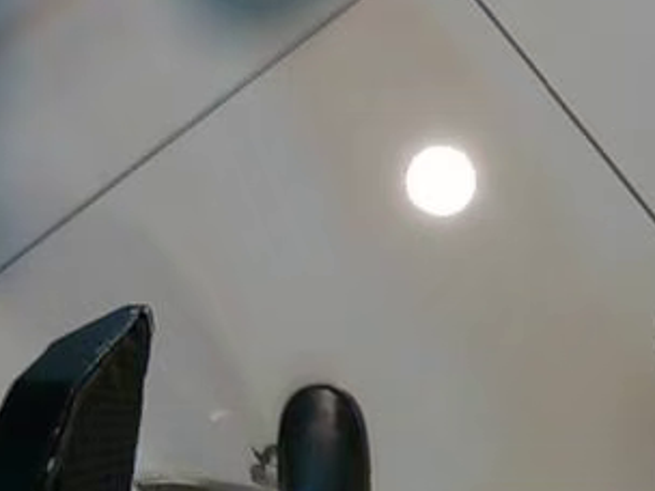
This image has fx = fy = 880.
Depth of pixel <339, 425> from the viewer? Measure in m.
0.631
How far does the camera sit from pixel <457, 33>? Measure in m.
0.661
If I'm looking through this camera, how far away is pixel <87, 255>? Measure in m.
0.689
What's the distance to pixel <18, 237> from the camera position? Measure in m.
0.711
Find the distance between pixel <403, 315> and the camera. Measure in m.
0.643
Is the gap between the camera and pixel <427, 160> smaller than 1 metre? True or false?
true
